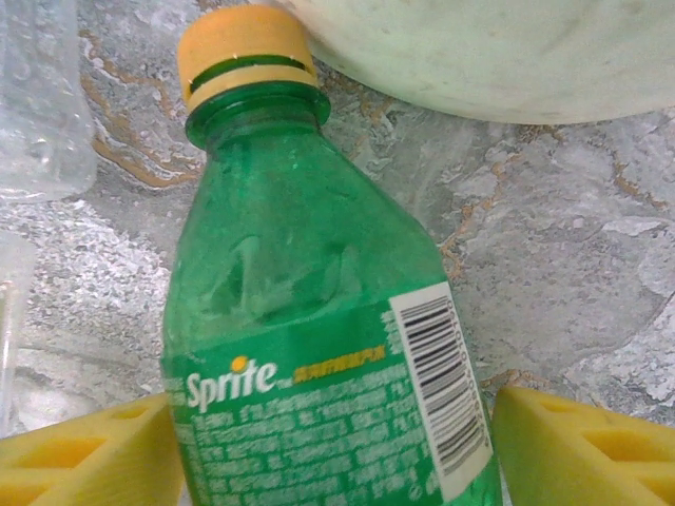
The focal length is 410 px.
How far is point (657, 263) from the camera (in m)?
0.110
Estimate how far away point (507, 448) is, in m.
0.087
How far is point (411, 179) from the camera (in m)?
0.114
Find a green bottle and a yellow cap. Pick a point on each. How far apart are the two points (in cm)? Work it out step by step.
Green bottle: at (320, 382), depth ≈ 6.0 cm
Yellow cap: at (228, 34), depth ≈ 7.9 cm
Gap across the image ≈ 6.4 cm
Depth gap = 7.9 - 6.0 = 1.9 cm
Total distance = sqrt(gap across the image^2 + depth gap^2) = sqrt(6.4^2 + 1.9^2) = 6.7 cm
